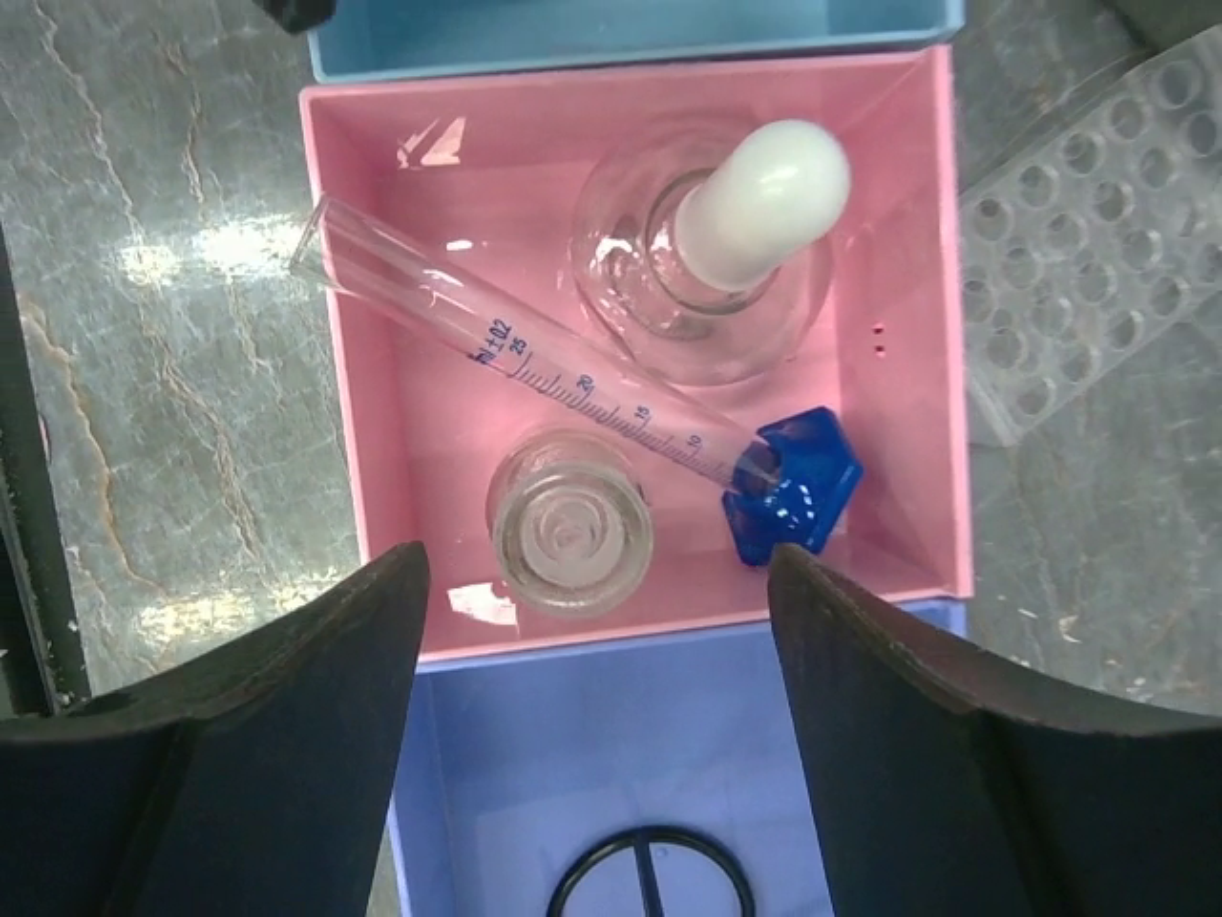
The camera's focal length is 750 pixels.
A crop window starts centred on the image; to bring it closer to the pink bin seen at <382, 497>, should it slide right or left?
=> left
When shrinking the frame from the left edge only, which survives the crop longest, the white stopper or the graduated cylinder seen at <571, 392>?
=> the white stopper
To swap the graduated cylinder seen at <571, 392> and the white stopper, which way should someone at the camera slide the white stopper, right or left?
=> left
